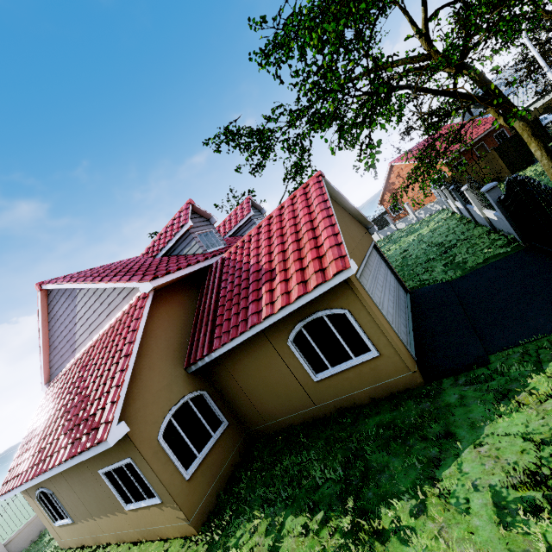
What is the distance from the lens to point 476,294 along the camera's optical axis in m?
8.64

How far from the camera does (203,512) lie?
714 cm

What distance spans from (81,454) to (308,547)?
5.93m

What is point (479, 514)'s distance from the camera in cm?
364

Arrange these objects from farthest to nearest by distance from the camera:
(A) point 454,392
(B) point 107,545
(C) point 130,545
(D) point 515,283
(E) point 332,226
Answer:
(B) point 107,545, (C) point 130,545, (D) point 515,283, (E) point 332,226, (A) point 454,392

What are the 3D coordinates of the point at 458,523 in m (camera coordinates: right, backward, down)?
(2.44, -3.69, 3.30)

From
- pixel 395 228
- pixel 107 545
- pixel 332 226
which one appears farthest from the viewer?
pixel 395 228

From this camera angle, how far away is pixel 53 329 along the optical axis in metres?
12.6

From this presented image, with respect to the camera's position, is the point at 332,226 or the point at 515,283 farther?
the point at 515,283

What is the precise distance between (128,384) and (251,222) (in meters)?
12.5

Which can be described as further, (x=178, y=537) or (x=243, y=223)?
(x=243, y=223)

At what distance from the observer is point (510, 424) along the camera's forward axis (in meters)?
4.43

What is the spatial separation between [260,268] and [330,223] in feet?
8.64

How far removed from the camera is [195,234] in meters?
12.8

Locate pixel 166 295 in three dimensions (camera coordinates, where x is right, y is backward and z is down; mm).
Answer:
(-3907, -9883, 695)

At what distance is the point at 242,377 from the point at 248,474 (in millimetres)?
2583

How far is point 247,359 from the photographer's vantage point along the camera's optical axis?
842 cm

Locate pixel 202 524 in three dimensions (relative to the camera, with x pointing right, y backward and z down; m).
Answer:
(-1.87, -6.99, 6.30)

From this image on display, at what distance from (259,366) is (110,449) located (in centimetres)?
444

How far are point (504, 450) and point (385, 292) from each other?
507 cm

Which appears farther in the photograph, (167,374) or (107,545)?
(107,545)

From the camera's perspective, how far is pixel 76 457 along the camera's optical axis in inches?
282

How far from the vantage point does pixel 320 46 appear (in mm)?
7234
